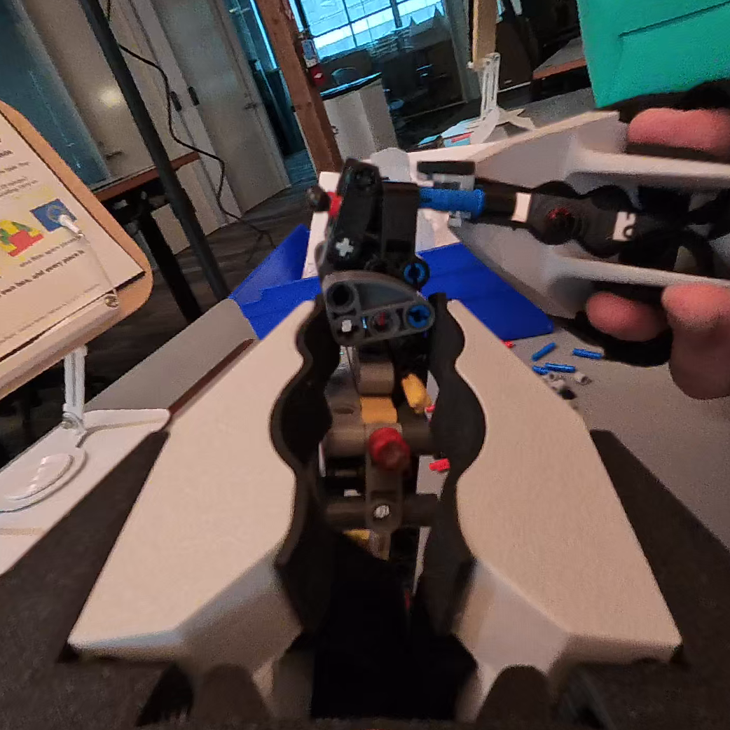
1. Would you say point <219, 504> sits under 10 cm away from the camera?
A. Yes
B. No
A.
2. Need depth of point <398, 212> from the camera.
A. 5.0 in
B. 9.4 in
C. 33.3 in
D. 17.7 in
A.
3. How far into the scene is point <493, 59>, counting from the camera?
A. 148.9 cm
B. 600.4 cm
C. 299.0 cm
A.
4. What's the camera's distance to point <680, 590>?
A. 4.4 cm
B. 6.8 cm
B.
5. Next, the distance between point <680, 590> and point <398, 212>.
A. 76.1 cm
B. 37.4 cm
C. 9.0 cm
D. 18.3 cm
C.
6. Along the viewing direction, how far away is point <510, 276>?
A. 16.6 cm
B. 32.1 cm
A.
